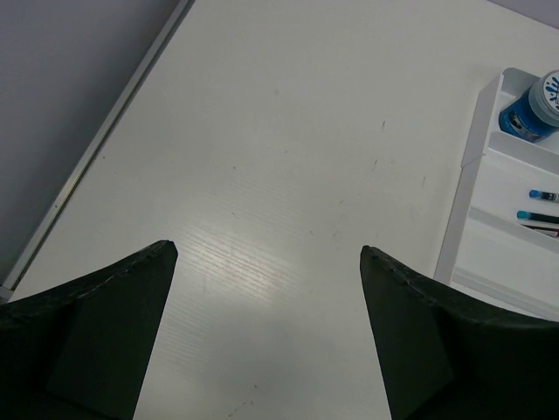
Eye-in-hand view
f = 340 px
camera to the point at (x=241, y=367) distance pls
0.35 meters
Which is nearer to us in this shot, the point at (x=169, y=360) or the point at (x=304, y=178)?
the point at (x=169, y=360)
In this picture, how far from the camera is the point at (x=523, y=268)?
0.40 meters
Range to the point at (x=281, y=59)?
0.45 meters
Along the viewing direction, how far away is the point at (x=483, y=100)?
0.44 meters
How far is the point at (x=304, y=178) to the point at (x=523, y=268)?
0.28 meters
